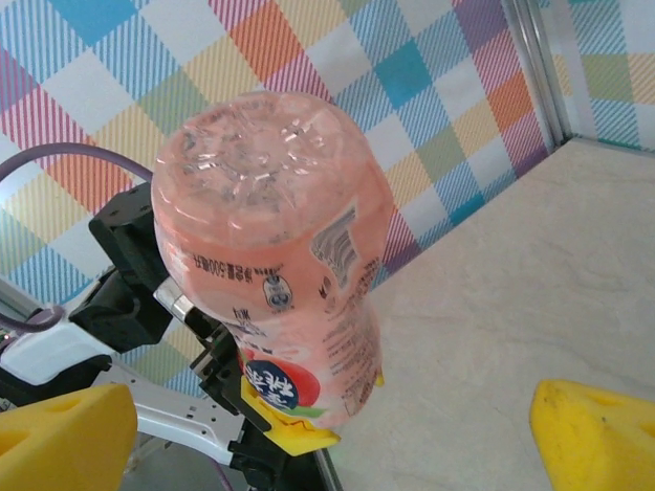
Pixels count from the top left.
Prompt: Which is closer to where the photo was taken from, point <586, 397> or point <300, 477>?
Response: point <586, 397>

Prompt: In the actual world, point <376, 314> is how far from point <103, 421>? [cm] No need to be exact. Just the number.
Response: 70

Prompt: Please estimate how far point <60, 88> lies from point <321, 70>. [cm] No need to be exact. Just the number.
Response: 39

Prompt: What is the depth value of point <66, 382>? [cm] No need to be exact. Just the number.
Response: 48

